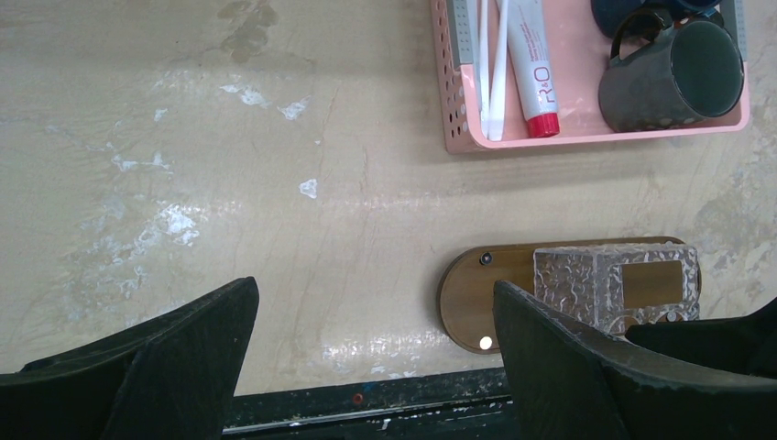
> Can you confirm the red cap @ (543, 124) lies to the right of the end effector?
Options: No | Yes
Yes
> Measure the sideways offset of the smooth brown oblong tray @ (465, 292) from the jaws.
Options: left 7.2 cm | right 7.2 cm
right 7.2 cm
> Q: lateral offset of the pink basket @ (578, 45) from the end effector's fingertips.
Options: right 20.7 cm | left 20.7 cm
right 20.7 cm
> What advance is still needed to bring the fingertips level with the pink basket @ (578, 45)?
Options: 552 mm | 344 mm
344 mm
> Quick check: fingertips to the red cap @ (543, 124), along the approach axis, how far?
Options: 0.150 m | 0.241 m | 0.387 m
0.241 m
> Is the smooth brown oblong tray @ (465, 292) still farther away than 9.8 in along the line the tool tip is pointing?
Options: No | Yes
No
